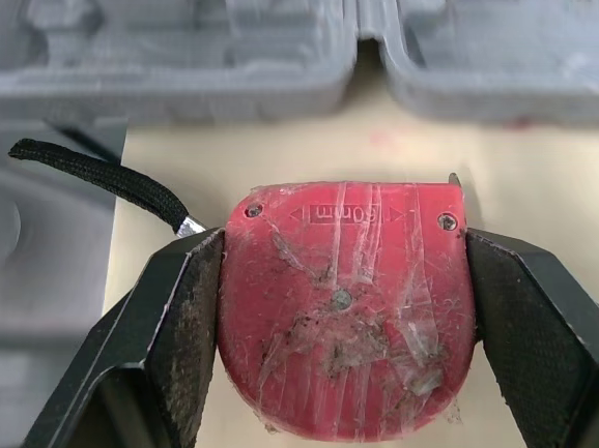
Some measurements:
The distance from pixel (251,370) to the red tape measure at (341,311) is 22 mm.
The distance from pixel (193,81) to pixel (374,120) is 51 mm.
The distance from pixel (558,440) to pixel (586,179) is 75 mm.
